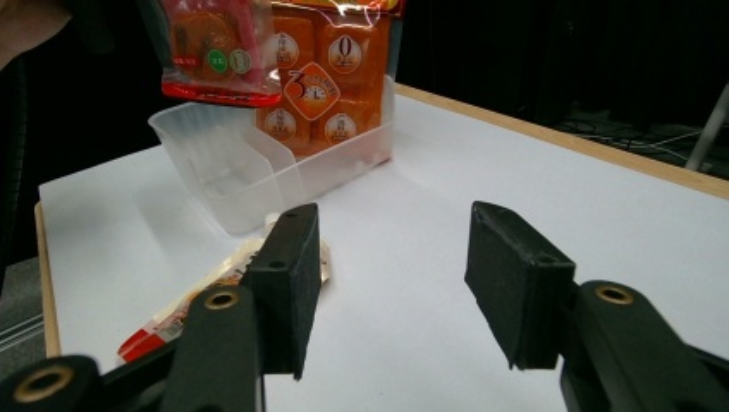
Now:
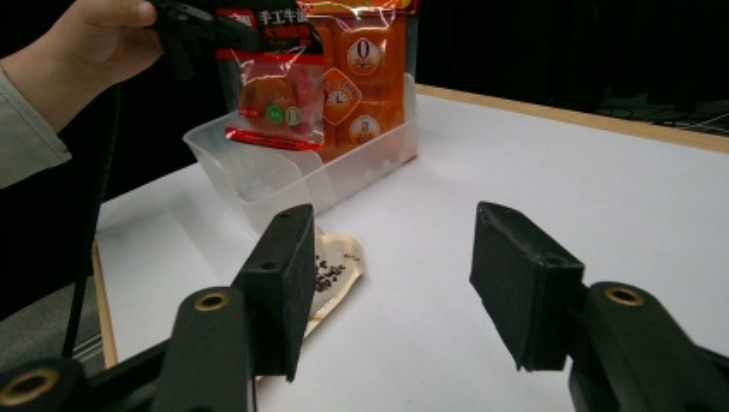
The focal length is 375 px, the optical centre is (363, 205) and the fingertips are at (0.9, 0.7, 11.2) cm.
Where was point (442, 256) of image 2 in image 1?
[412, 263]
